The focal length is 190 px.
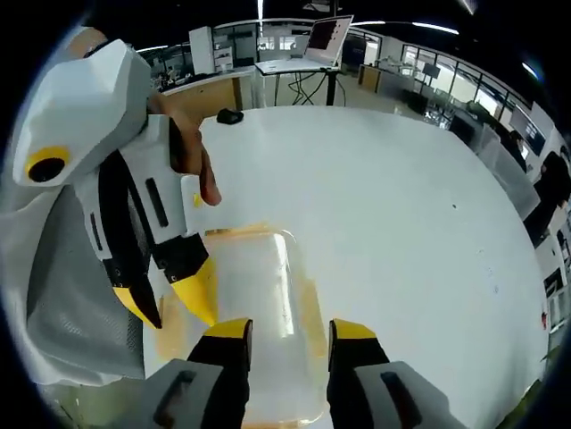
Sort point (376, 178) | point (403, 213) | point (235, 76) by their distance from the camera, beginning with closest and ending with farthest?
point (403, 213), point (376, 178), point (235, 76)

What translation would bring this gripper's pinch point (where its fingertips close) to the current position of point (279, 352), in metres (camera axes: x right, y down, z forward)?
(-0.019, 0.077, 0.042)

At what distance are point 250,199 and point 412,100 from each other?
459.9cm

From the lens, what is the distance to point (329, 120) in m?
0.474

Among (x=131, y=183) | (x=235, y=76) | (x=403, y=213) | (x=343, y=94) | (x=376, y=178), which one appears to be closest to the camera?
(x=131, y=183)

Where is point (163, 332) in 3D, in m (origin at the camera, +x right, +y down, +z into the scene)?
(-0.155, 0.131, 0.172)

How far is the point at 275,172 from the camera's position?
32.8cm

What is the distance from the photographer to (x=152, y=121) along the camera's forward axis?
0.205 feet

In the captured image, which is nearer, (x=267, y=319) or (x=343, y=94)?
(x=267, y=319)

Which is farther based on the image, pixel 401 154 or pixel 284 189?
pixel 401 154

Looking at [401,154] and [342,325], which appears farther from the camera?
[401,154]

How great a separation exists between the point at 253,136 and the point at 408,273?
1.395 ft

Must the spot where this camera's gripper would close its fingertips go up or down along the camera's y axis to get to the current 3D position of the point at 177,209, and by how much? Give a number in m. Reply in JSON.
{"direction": "up", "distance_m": 0.065}

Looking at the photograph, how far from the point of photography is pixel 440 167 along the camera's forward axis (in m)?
0.371

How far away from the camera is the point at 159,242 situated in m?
0.083

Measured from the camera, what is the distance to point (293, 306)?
0.200 metres

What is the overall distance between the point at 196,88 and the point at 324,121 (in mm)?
1502

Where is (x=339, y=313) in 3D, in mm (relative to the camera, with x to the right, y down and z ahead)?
(60, 97, 194)

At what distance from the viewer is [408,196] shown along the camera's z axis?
300 mm

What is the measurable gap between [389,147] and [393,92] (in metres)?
4.229

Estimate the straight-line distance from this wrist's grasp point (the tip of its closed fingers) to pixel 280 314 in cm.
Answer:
8.1

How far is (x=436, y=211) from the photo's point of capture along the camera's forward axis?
0.280 m

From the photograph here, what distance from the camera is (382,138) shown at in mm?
424

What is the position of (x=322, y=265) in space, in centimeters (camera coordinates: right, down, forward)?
(4.4, 4.7, 22.8)

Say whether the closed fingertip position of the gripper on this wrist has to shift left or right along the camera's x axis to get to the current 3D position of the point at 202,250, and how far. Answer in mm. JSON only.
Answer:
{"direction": "left", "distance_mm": 59}

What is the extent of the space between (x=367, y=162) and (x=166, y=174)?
37.5 centimetres

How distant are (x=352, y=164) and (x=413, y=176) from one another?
0.148 meters
